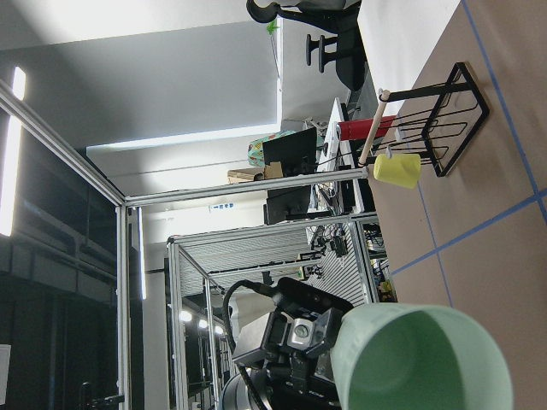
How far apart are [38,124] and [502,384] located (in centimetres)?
110.7

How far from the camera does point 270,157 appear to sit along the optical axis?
7.551 ft

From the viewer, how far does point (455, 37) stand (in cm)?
77.9

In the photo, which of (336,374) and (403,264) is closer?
(336,374)

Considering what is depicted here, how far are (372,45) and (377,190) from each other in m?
0.60

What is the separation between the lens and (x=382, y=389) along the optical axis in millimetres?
252

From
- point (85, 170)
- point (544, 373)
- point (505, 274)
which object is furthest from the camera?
point (85, 170)

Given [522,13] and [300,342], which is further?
[522,13]

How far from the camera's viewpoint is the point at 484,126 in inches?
28.50

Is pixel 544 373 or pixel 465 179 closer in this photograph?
pixel 544 373

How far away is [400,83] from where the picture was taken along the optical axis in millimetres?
1330

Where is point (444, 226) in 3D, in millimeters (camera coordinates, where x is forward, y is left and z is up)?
(933, -405, -55)

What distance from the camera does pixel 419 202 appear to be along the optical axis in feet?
3.48

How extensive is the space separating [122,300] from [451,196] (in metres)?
1.06

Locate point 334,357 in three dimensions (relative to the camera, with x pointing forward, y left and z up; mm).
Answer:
(221, -34, -87)

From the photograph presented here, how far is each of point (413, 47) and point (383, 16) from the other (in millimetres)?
286

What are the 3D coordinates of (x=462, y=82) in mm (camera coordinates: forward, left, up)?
(736, -353, 227)

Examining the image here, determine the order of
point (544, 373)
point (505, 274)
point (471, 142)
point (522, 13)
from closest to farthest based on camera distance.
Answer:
point (522, 13) → point (544, 373) → point (505, 274) → point (471, 142)

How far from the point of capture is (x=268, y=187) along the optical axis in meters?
1.48

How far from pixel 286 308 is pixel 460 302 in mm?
678

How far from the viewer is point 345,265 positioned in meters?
2.29

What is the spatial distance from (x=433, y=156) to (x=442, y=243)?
0.692 ft

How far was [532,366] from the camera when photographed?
0.68 metres
